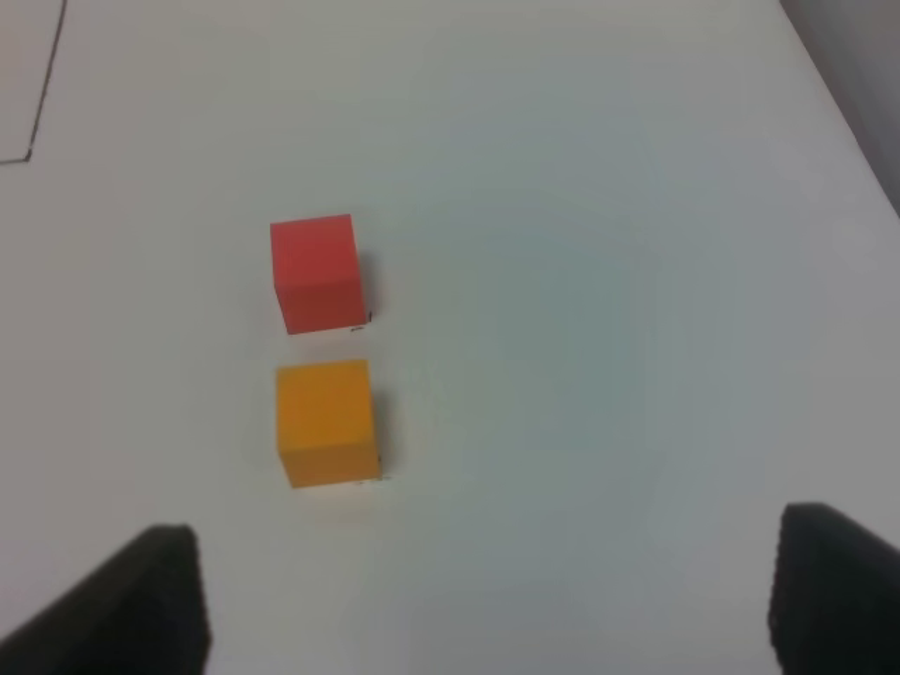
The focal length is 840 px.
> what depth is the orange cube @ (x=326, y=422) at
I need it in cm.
35.4 centimeters
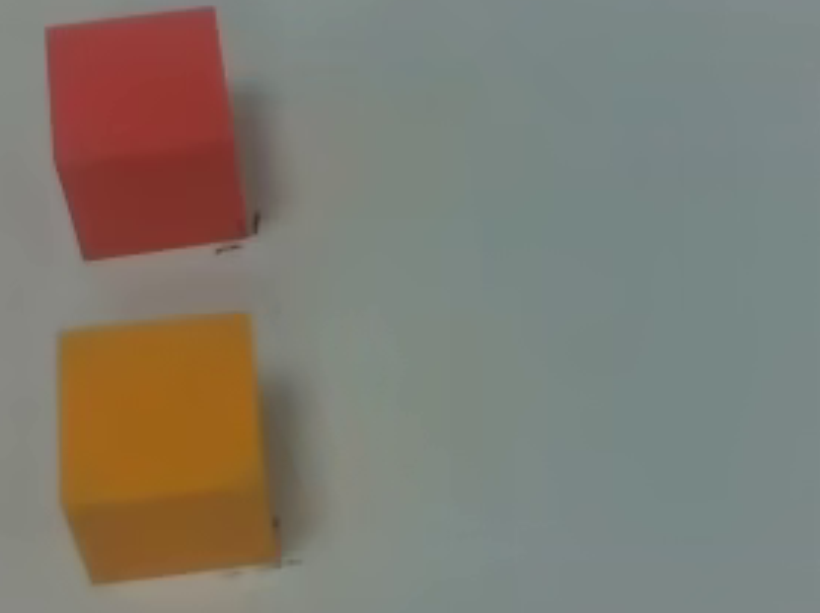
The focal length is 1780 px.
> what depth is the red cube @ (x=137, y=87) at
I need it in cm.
40.3 centimeters
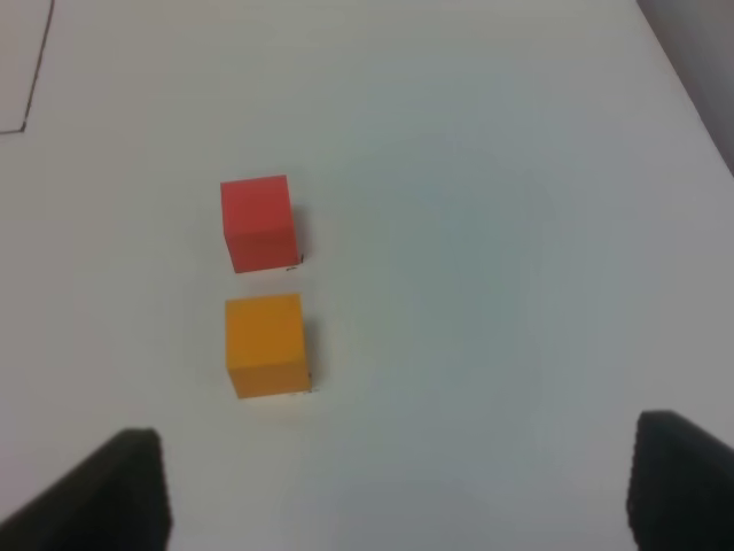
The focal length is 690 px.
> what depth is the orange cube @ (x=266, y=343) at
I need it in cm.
35.4 centimeters
